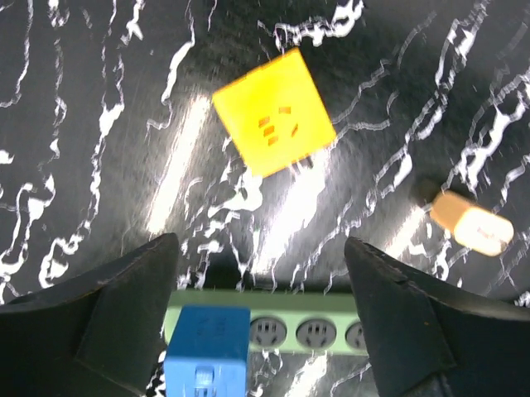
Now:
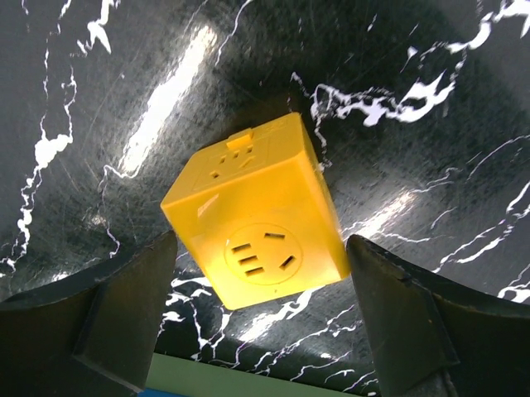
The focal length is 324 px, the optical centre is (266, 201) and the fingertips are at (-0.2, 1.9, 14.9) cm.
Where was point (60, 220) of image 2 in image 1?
[121, 176]
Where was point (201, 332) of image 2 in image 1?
[239, 258]
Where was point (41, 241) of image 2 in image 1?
[109, 199]
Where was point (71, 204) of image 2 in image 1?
[127, 160]
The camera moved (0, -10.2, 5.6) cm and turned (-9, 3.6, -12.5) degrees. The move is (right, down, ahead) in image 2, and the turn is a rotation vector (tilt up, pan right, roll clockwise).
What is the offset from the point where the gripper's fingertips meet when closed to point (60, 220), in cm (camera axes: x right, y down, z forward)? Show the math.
In image 1: (121, 176)
Lens distortion: small
With the camera's turn undone = (121, 176) rotated by (9, -3.6, 12.5) degrees = (106, 87)
Disparity in y = 87 - 220 = -133 px
Pixels from centre = 87 - 201 = -114 px
Depth = (focal length · move down - pixels from centre · move ahead) / disparity = (324 · (-10.2) - (-114) · 5.6) / (-133) = (-3304.8 - (-638.4)) / (-133) = -2666.4 / (-133) = 20.0 cm
Right of the camera = (x - centre x) · depth / focal length = (60 - 266) · 20.0 / 324 = -12.7 cm
Down from the camera = (y - centre y) · depth / focal length = (220 - 201) · 20.0 / 324 = 1.2 cm
From the fingertips = (right, down, depth) - fingertips = (-12.7, 1.2, 20.0) - (-0.2, 1.9, 14.9) = (-12.5, -0.7, 5.1) cm
Between the fingers? no
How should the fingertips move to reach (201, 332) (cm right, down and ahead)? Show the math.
In image 1: (239, 258)
Lens distortion: small
With the camera's turn undone = (239, 258) rotated by (9, -3.6, 12.5) degrees = (213, 198)
Disparity in y = 198 - 332 = -134 px
Pixels from centre = 198 - 201 = -3 px
Depth = (focal length · move down - pixels from centre · move ahead) / disparity = (324 · (-10.2) - (-3) · 5.6) / (-134) = (-3304.8 - (-16.8)) / (-134) = -3288 / (-134) = 24.5 cm
Right of the camera = (x - centre x) · depth / focal length = (201 - 266) · 24.5 / 324 = -4.9 cm
Down from the camera = (y - centre y) · depth / focal length = (332 - 201) · 24.5 / 324 = 9.9 cm
From the fingertips = (right, down, depth) - fingertips = (-4.9, 9.9, 24.5) - (-0.2, 1.9, 14.9) = (-4.7, 8.0, 9.6) cm
Between the fingers? no
